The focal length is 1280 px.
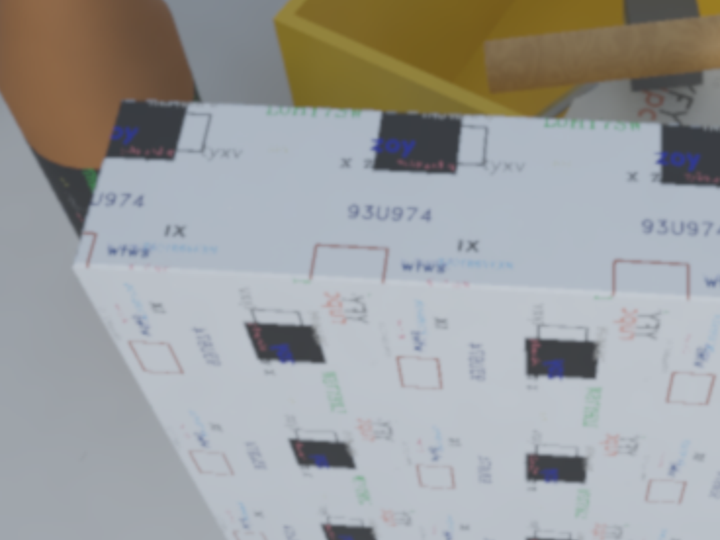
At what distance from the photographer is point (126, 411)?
0.654 m

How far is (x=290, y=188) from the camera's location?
1.091 ft

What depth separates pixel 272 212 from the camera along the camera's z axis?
12.97 inches

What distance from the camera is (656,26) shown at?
0.574 m

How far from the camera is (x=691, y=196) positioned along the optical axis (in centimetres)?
31.8

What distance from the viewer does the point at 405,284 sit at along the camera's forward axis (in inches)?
12.38

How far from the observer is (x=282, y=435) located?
403mm
